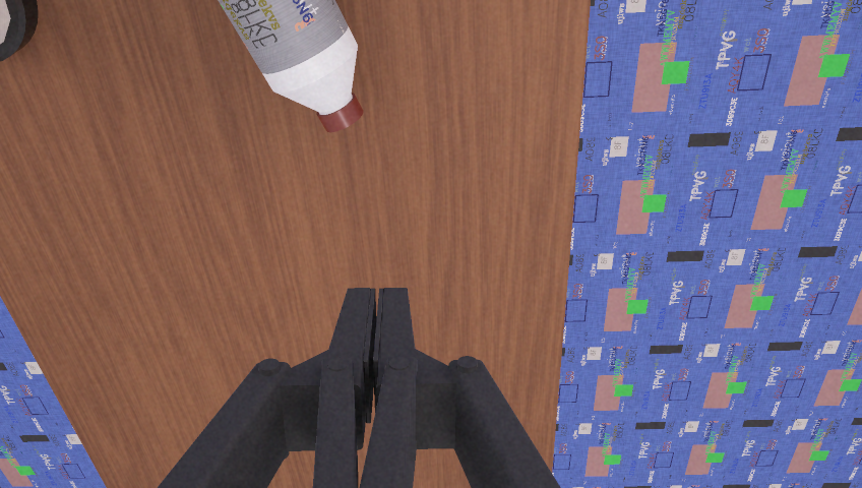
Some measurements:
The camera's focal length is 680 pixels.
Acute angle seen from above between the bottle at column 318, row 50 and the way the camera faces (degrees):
25
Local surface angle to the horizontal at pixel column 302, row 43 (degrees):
19
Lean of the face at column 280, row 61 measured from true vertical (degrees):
76
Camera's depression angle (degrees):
54
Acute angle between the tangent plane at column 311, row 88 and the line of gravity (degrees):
56
